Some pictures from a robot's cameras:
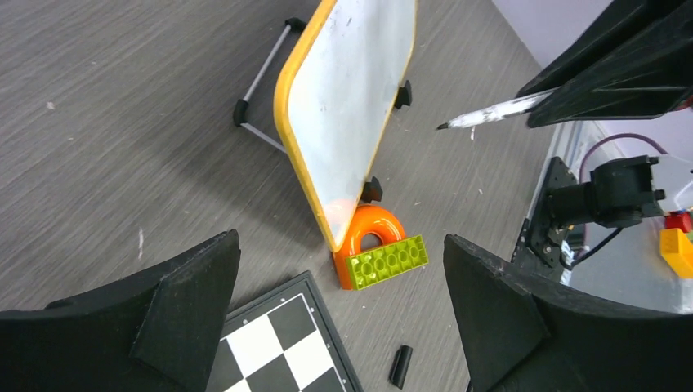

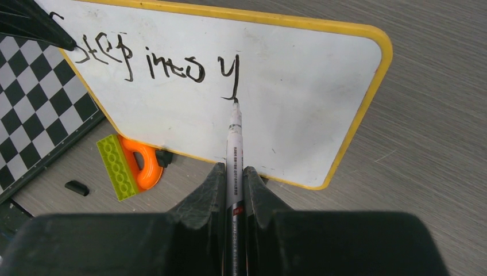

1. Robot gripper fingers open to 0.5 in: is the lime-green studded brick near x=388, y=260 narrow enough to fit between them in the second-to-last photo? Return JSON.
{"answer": false}
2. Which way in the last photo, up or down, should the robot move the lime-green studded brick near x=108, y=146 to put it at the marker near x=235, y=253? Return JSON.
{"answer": "down"}
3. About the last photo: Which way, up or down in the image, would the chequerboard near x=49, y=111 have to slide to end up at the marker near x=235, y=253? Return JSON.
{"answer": "down"}
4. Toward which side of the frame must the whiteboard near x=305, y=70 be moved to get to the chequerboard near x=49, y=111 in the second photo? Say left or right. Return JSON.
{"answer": "left"}
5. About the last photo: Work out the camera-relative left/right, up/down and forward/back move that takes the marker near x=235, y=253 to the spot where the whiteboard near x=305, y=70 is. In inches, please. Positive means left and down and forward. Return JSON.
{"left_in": -1.9, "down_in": -3.7, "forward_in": 3.3}
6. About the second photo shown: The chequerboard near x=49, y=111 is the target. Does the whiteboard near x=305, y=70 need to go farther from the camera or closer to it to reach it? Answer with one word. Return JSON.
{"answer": "farther"}
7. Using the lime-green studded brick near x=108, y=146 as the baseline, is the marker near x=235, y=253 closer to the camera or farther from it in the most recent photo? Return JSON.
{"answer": "closer"}
